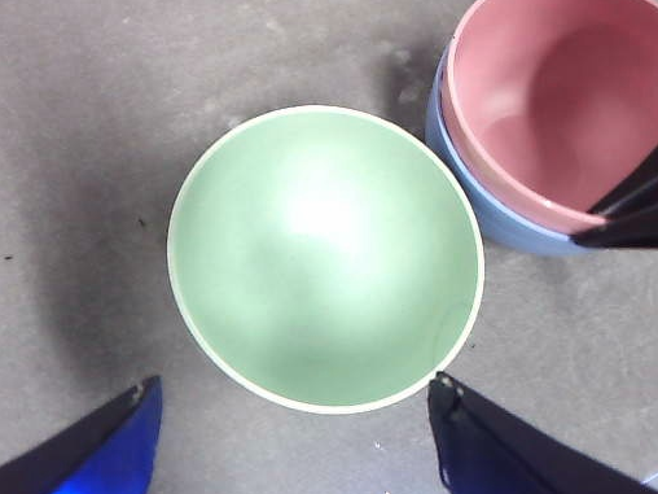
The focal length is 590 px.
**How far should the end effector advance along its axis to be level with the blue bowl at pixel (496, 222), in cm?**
roughly 18.8 cm

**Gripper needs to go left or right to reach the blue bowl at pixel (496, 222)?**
right

